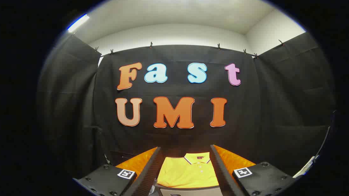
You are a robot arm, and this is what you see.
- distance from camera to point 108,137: 0.90 m
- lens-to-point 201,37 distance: 1.17 m
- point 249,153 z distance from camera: 0.77 m
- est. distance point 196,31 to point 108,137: 2.00 m
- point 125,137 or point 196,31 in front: point 125,137
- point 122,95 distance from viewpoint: 0.99 m
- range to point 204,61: 1.01 m
